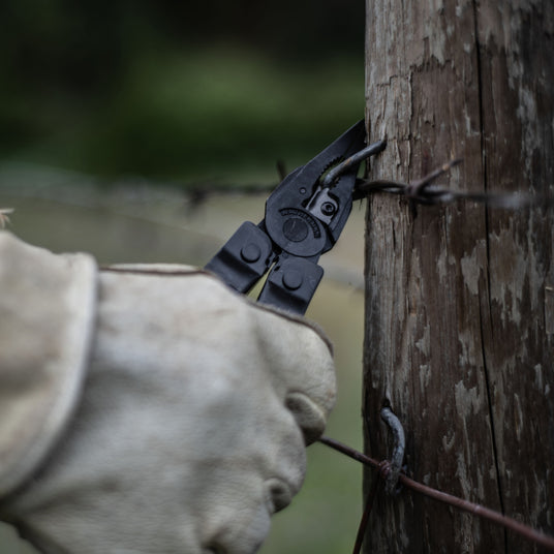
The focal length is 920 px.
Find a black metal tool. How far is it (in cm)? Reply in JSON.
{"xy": [297, 226], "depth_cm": 29.1}
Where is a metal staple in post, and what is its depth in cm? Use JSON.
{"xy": [396, 449], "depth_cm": 28.3}
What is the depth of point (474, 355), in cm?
27.3
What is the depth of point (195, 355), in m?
0.233
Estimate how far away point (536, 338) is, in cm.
27.1
